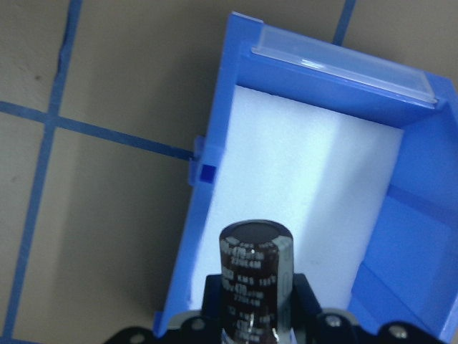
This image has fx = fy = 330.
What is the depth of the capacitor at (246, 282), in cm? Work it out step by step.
True size: about 2.9 cm
Edges: (222, 282), (291, 282)
Size in pixels = 291 - 222 = 69 px
Distance = focal length * true size / size in pixels = 330 * 2.9 / 69 = 13.9 cm
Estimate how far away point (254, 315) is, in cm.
12.9
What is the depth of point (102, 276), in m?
0.346
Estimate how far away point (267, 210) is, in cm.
34.1
